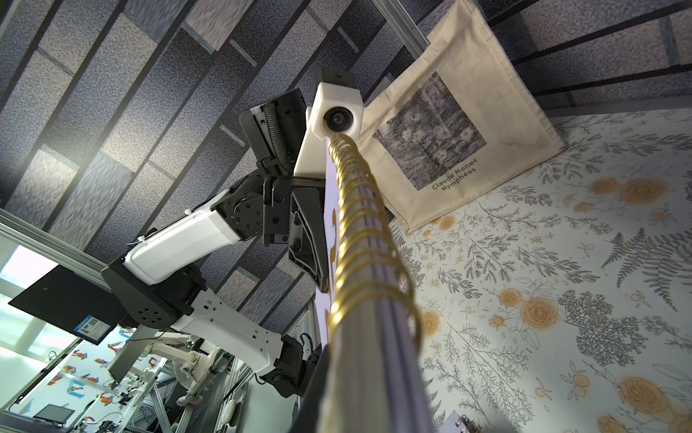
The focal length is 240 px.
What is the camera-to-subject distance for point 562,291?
314 millimetres

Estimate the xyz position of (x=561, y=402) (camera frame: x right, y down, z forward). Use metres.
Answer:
(0.227, 0.184, 0.258)

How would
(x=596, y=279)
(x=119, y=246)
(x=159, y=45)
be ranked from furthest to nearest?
1. (x=119, y=246)
2. (x=159, y=45)
3. (x=596, y=279)

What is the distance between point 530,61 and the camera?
0.49m

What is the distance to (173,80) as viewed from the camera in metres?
0.58

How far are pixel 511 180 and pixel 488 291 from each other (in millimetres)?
224

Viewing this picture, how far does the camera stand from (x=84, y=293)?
739mm

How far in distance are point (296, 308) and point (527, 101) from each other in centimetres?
82.2

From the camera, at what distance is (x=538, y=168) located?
45.0cm

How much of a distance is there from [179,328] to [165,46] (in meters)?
0.58

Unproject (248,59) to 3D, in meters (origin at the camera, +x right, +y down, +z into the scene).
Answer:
(-0.253, -0.373, 0.610)

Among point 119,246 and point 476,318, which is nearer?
point 476,318

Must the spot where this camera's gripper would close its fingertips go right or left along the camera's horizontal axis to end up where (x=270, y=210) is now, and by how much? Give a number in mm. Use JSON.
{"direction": "left", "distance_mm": 70}

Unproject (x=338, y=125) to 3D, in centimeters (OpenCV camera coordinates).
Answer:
(-0.7, -6.2, 17.3)

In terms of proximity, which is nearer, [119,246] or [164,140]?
[164,140]

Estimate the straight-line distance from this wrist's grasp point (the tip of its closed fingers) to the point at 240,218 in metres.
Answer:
0.25

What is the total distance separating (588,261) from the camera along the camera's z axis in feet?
1.02

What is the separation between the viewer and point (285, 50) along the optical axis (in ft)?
2.04

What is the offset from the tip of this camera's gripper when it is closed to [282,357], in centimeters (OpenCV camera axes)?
(-13.9, 21.7, 40.4)

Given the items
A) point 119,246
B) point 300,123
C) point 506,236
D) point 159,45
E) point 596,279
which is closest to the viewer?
point 300,123

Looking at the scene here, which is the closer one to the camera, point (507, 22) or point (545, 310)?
point (545, 310)

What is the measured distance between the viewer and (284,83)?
2.109 feet

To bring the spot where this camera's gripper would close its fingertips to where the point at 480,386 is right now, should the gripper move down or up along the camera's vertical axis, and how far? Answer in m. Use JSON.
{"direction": "down", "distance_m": 0.159}

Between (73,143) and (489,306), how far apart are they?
3.135 feet

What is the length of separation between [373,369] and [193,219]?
340 mm

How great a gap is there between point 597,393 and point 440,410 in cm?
18.1

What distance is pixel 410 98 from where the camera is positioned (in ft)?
1.51
